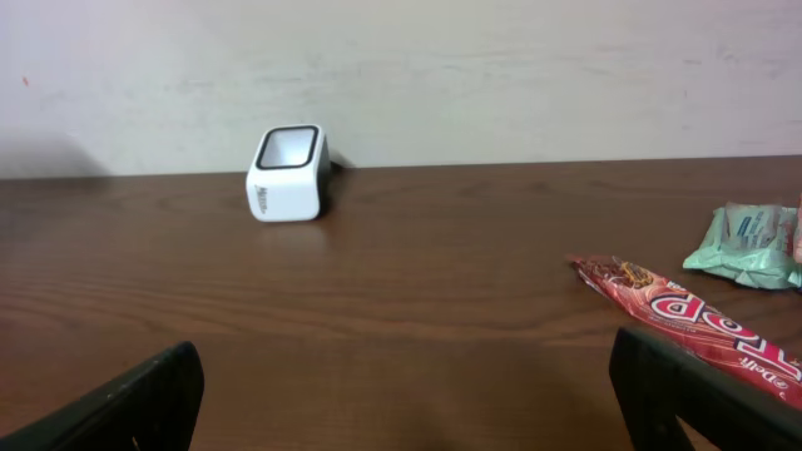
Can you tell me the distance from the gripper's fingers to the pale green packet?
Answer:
The gap is 14.7 inches.
